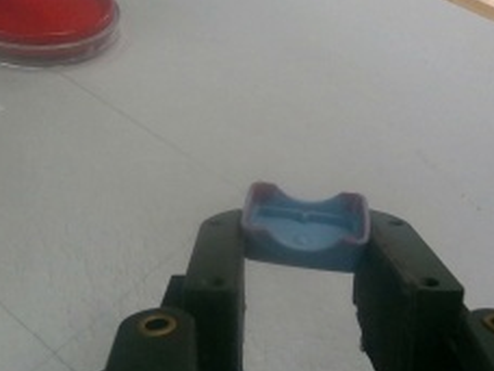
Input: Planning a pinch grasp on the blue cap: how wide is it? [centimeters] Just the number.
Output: 1.2
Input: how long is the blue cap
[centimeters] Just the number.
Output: 2.3
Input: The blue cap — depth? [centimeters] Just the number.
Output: 8.5
